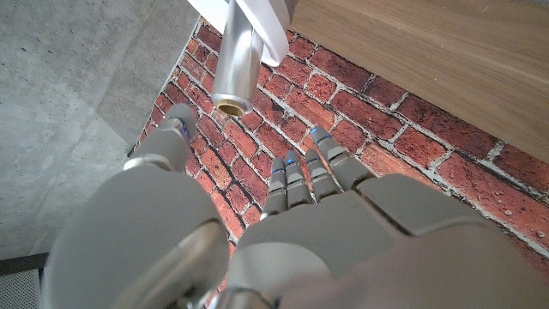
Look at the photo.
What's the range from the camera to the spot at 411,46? around 35.1 centimetres
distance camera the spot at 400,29 around 33.9 centimetres
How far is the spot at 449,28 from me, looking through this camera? around 27.8 centimetres
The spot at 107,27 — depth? around 71.0 centimetres
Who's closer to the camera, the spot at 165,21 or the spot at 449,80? the spot at 449,80
